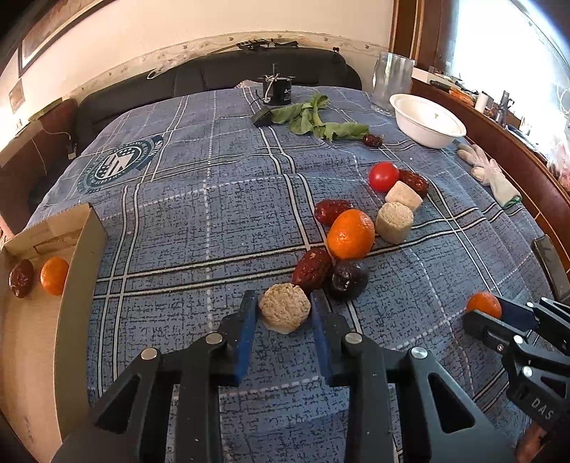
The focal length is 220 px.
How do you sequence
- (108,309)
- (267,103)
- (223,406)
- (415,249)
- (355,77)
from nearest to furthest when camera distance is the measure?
(223,406) < (108,309) < (415,249) < (267,103) < (355,77)

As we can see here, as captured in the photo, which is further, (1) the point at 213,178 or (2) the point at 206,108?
(2) the point at 206,108

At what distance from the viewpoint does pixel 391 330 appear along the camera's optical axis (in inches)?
4.59

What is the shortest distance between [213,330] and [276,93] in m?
0.403

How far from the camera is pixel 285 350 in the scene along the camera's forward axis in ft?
0.363

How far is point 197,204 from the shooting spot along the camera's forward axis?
17.2 centimetres

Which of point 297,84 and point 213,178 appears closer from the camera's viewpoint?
point 213,178

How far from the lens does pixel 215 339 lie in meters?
0.077

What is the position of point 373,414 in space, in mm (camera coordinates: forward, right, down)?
(41, 24, 47)

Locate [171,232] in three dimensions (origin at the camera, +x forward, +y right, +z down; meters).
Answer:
(0.163, -0.091, -0.006)

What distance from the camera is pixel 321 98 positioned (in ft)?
1.173

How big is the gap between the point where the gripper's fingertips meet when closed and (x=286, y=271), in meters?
0.019

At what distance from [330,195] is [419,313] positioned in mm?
121

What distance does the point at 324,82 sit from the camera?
0.985m

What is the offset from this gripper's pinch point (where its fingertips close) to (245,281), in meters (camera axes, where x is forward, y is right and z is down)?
(0.008, -0.024, -0.007)

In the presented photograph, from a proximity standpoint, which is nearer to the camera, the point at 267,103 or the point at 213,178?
the point at 213,178

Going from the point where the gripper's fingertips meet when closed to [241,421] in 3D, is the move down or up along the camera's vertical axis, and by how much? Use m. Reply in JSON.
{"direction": "down", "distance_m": 0.060}

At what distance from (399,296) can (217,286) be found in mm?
122

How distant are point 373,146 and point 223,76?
107.7 cm

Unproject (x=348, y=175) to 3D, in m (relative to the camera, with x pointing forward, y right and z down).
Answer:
(0.210, 0.065, -0.065)

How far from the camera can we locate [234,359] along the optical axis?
7.0cm

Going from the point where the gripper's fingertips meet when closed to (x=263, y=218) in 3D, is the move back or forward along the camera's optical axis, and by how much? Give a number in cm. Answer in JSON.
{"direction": "forward", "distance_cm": 4.3}

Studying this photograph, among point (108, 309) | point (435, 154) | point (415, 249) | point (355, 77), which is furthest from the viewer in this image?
point (355, 77)

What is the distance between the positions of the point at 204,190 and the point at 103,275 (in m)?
0.114

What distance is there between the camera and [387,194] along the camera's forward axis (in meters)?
0.180

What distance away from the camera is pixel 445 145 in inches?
10.71

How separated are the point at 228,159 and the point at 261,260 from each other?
14.3cm
